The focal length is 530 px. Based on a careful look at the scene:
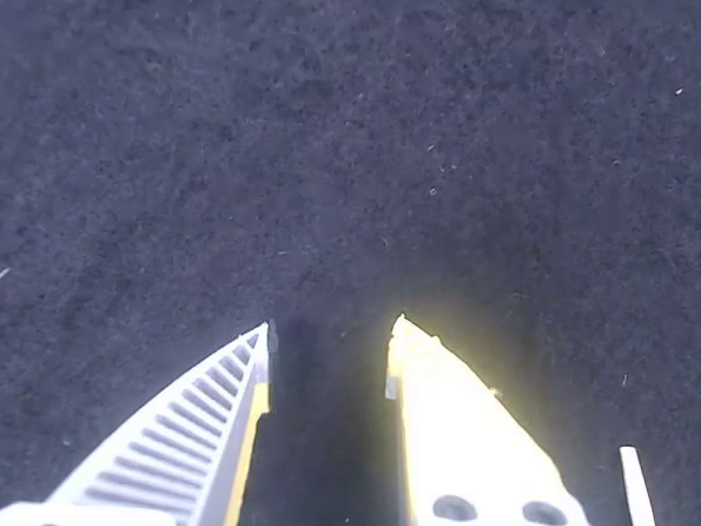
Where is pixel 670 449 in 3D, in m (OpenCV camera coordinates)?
(0.094, 0.055, 0.162)

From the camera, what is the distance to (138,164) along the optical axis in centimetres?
12.0

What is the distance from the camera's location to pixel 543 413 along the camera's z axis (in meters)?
0.150

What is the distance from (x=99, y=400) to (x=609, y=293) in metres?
0.136

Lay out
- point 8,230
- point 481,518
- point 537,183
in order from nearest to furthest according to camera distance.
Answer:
1. point 481,518
2. point 8,230
3. point 537,183

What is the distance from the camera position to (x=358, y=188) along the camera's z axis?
133 millimetres

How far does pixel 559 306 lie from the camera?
0.150 meters

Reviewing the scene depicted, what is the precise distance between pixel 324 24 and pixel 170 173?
5.1 centimetres

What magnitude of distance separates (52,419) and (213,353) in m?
0.038

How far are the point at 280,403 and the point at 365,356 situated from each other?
0.079ft

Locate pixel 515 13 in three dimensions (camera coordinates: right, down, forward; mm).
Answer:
(42, -64, 140)

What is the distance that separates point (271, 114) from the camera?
126 mm

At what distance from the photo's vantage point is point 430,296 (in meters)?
0.140

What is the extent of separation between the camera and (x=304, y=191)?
0.424 ft

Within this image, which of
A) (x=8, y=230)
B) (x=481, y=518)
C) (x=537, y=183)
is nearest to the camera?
(x=481, y=518)

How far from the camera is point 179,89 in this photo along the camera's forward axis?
0.120m

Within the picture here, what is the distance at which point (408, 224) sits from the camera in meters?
0.137

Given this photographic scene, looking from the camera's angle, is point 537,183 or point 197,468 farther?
point 537,183

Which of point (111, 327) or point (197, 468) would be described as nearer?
point (197, 468)

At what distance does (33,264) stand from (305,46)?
79 millimetres

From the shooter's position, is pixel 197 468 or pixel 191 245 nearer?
pixel 197 468

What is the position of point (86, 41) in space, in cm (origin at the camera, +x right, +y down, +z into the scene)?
(-5.6, -4.7, 11.3)

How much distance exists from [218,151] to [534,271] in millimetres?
88
